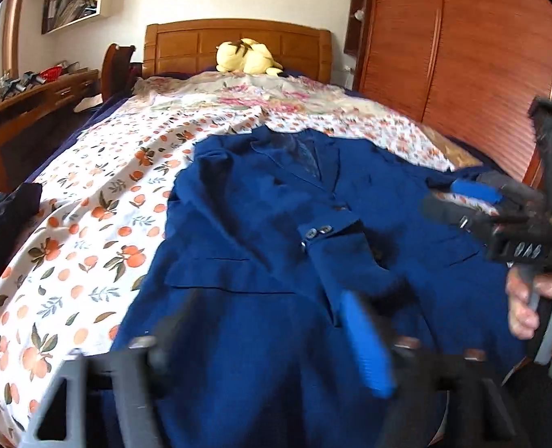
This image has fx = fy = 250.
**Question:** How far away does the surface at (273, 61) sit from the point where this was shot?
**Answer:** 148 cm

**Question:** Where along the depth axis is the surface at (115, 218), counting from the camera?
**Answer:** 30 cm

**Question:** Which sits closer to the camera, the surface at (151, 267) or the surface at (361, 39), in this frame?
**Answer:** the surface at (151, 267)

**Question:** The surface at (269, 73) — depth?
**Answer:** 146 cm

